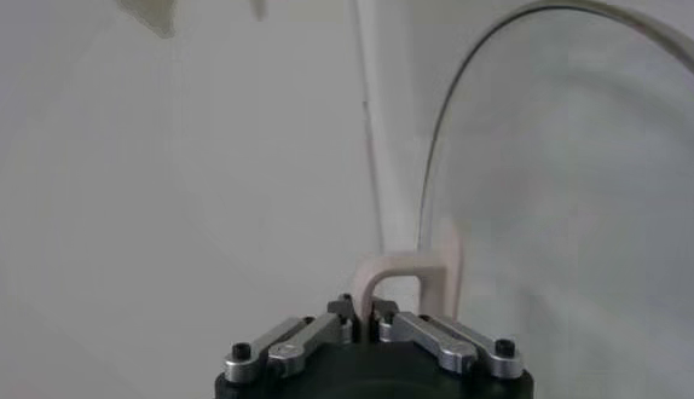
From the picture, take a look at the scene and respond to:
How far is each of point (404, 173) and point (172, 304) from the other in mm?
367

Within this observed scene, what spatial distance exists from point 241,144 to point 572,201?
422 mm

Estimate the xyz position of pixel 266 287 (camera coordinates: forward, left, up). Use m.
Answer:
(0.564, 0.115, -0.125)

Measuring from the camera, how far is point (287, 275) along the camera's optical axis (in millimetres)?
566

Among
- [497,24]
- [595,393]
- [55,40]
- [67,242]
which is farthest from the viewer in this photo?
[67,242]

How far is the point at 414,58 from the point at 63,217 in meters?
0.471

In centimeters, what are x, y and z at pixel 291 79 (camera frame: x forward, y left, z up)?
(52.7, 7.3, 15.7)

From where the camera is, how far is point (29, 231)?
495mm

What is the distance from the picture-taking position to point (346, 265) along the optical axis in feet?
1.906

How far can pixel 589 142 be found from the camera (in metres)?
0.181

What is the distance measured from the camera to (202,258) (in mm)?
540

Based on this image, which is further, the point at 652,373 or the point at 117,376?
the point at 117,376

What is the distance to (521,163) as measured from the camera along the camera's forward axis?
9.07 inches

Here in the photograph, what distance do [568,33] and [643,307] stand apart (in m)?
0.122

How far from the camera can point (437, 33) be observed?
0.309 metres

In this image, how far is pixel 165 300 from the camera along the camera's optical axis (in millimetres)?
540

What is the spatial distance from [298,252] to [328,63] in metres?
0.260

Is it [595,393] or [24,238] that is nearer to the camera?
[595,393]

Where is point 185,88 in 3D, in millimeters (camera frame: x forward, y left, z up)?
(504, 205, 140)

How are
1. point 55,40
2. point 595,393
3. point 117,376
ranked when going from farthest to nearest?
point 117,376, point 55,40, point 595,393

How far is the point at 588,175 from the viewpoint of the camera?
0.184 m

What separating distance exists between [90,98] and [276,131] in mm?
231

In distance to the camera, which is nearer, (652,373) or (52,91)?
(652,373)
